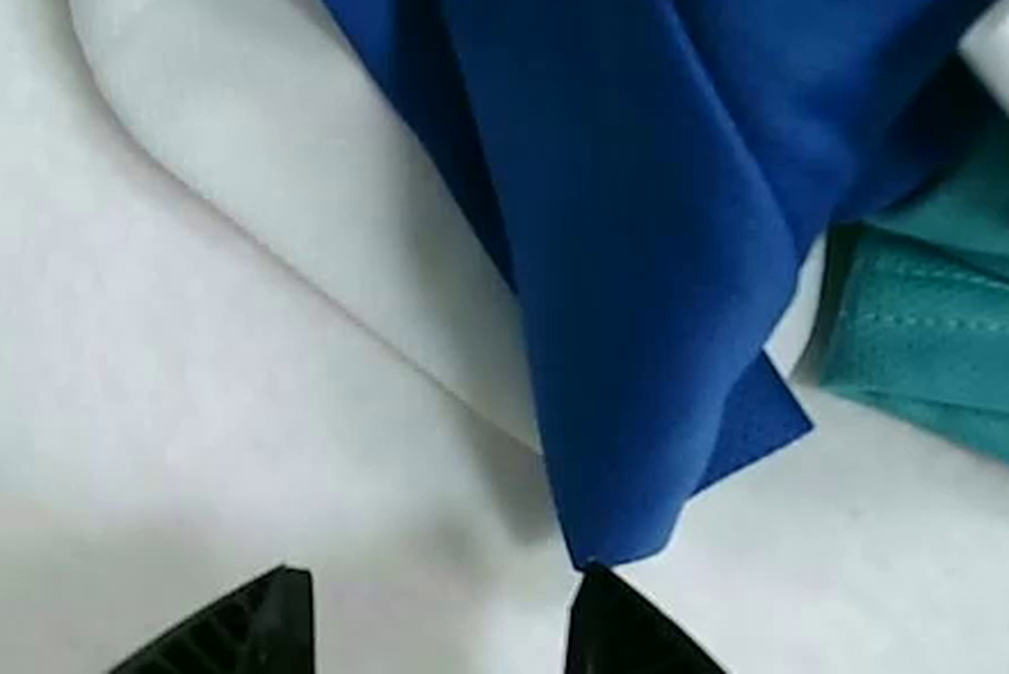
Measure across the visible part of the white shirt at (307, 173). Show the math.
True size ≈ 2.8 cm
Endpoints: (238, 220), (396, 115)
Apparent size = √((396 − 238)² + (220 − 115)²) = 190 px
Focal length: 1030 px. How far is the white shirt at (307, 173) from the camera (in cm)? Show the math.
Distance = focal length × true size / apparent size = 1030 × 2.8 / 190 = 15.2 cm
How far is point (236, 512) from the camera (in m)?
0.144
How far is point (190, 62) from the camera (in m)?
0.153
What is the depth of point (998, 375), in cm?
14.1
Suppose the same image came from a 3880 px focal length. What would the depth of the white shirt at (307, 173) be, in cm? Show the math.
Distance = focal length × true size / apparent size = 3880 × 2.8 / 190 = 57.2 cm
